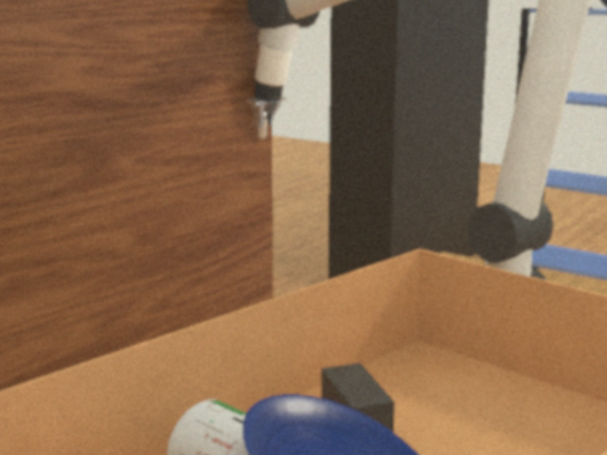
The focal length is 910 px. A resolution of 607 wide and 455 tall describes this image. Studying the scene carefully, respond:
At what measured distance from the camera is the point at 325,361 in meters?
0.998

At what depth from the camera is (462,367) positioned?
103.9 cm

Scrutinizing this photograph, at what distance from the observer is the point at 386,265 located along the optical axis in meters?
1.046

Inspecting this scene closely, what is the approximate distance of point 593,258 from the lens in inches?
87.36

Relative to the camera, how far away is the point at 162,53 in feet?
4.618

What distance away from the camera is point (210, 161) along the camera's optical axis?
1537 mm

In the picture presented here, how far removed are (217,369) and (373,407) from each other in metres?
0.158

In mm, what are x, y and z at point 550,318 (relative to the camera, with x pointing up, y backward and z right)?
(-100, -979, 272)

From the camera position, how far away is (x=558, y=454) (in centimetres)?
84.4

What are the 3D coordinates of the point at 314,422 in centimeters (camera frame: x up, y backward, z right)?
(-16.1, -74.9, 1.0)

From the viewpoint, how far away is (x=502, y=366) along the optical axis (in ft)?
3.400

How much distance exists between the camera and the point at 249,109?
1.600 m

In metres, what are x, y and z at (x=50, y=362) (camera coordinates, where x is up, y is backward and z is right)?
(-0.192, -1.320, -0.356)
